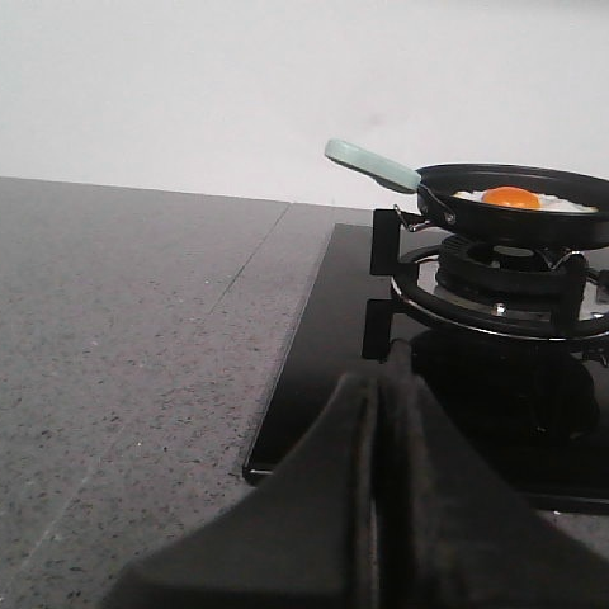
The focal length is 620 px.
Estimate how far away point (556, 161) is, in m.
0.710
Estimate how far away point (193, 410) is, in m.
0.299
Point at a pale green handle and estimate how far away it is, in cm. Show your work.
Location: (369, 165)
Edges: (325, 146), (418, 187)
Apparent size = √((418 - 325)² + (187 - 146)²) = 102 px
Real size ≈ 6.2 cm
Distance = focal length · real size / apparent size = 620 · 6.2 / 102 = 37.7 cm
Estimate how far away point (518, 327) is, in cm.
39.3
